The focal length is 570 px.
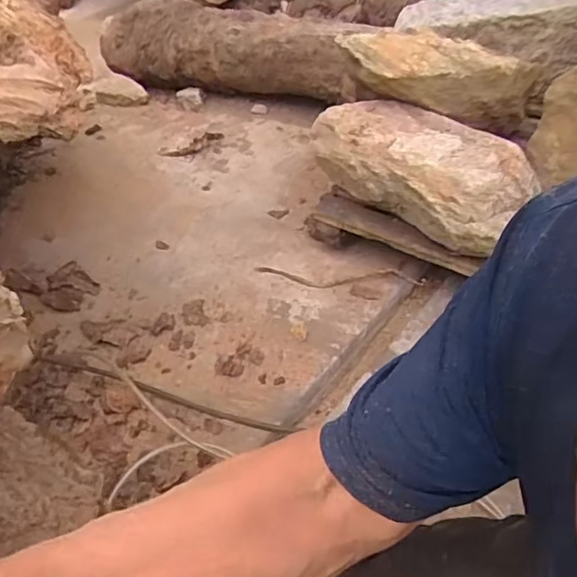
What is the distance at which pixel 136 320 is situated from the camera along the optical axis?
4.179ft

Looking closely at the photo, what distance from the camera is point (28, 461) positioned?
59.2 centimetres

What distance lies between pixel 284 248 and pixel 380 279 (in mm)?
278

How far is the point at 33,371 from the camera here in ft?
3.802

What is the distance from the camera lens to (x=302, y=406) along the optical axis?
1.066 metres

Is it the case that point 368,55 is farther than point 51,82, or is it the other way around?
point 368,55

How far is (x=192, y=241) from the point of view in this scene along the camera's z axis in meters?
1.496

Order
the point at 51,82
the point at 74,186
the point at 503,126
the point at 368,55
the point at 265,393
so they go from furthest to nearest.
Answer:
the point at 74,186, the point at 503,126, the point at 368,55, the point at 265,393, the point at 51,82

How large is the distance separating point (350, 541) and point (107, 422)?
2.575 ft

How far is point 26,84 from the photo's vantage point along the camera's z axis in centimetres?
91.9

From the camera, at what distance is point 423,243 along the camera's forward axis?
46.27 inches

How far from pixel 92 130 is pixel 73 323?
1.090m

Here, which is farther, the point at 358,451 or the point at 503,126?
the point at 503,126

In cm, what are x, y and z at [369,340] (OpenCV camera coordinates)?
(17.1, 10.9, 121.0)

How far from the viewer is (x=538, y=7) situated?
1474 mm

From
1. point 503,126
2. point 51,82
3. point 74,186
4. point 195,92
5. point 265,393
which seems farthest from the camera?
point 195,92

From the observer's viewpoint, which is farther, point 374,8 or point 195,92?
point 195,92

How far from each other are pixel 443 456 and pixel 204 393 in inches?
32.60

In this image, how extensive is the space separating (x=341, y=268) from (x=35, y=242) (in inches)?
34.18

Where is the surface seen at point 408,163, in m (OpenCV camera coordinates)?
(0.235, -0.246, 1.123)

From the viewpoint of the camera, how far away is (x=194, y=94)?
7.083 feet

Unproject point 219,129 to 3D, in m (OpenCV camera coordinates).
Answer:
(-0.241, -0.559, 2.007)
